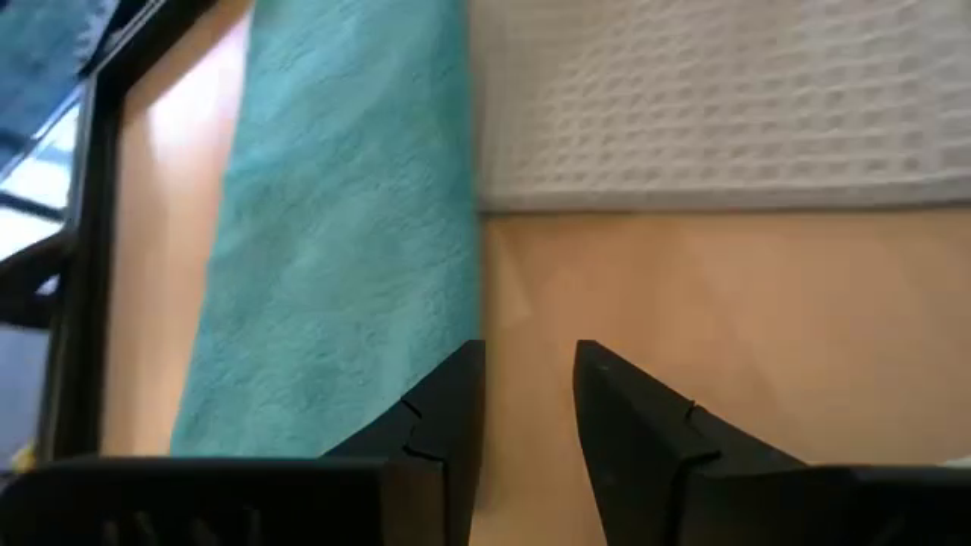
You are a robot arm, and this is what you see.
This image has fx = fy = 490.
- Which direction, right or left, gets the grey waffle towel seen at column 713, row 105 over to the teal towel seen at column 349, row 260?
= left
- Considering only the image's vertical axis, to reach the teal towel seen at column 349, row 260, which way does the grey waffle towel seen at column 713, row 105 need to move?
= down
